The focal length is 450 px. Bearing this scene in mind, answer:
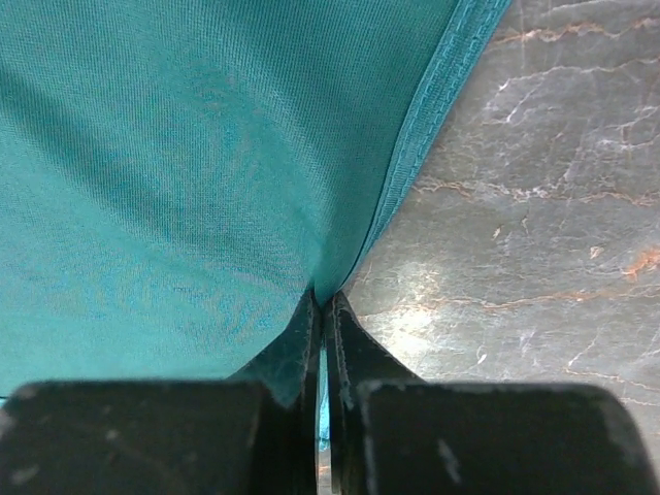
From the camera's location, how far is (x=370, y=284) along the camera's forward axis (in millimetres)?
147

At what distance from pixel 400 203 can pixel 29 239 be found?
112 mm

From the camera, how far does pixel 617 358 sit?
0.573ft

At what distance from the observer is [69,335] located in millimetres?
166

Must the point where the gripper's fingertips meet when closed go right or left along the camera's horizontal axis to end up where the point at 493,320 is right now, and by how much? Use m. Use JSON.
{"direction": "right", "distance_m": 0.060}

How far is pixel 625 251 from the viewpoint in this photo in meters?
0.136

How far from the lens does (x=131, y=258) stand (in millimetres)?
139

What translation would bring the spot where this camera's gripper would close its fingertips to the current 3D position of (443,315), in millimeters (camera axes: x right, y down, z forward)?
(42, 6, 7)

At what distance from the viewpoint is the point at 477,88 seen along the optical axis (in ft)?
0.336

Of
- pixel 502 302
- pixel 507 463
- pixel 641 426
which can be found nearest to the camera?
pixel 507 463

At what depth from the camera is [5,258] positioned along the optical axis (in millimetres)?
139

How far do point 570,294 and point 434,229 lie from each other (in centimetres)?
5.8

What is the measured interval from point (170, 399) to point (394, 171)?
3.70 inches

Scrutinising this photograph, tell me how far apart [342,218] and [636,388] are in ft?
0.518

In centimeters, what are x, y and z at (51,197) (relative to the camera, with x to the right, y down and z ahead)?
(-7.8, -1.4, 12.4)

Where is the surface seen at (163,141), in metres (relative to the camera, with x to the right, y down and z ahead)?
(-0.042, -0.027, 0.112)

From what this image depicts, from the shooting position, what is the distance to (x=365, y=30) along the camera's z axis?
9.4 centimetres

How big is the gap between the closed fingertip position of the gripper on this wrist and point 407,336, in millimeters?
38

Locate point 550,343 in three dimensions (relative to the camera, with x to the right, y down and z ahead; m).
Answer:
(0.084, 0.037, 0.169)

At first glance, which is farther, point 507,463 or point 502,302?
point 502,302

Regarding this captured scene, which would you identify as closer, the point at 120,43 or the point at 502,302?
the point at 120,43

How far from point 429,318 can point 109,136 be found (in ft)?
0.377

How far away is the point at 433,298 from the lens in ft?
0.497

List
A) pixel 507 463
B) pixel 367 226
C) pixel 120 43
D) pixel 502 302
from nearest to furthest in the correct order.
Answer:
pixel 507 463 → pixel 120 43 → pixel 367 226 → pixel 502 302

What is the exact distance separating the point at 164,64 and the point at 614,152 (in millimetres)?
112

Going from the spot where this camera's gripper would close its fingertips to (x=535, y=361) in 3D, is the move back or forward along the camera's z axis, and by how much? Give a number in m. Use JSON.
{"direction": "forward", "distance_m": 0.027}

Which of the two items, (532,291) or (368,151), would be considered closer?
(368,151)
